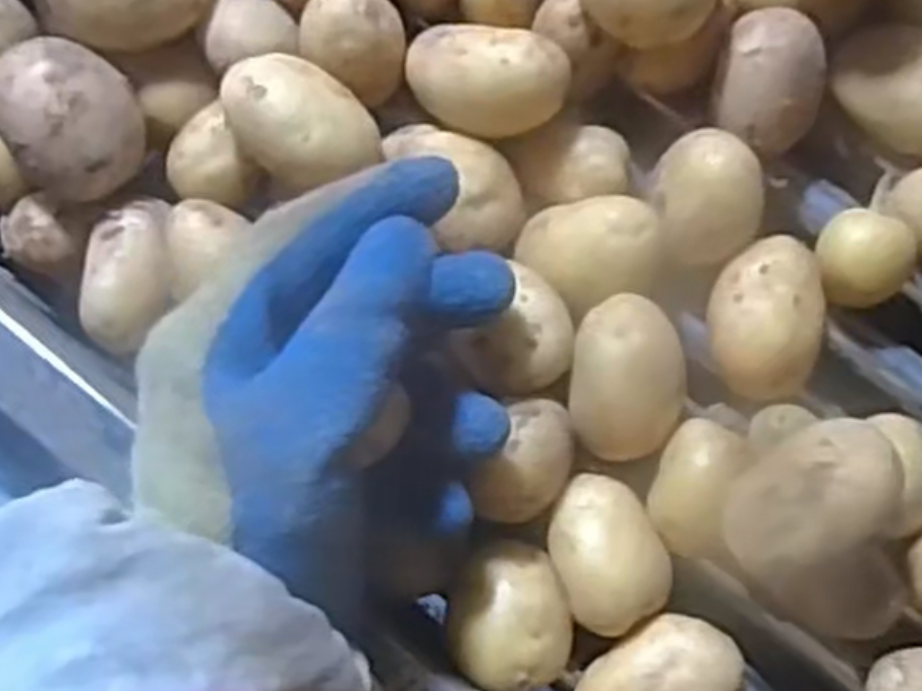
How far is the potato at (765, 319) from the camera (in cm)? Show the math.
Endpoints: (769, 236), (768, 402)
Physical span ≈ 5.6 cm
Apparent span = √((769 − 768)² + (402 − 236)²) = 166 px
Focal length ≈ 1160 px
Distance from the camera = focal length × physical span / apparent span = 1160 × 5.6 / 166 = 39.1 cm
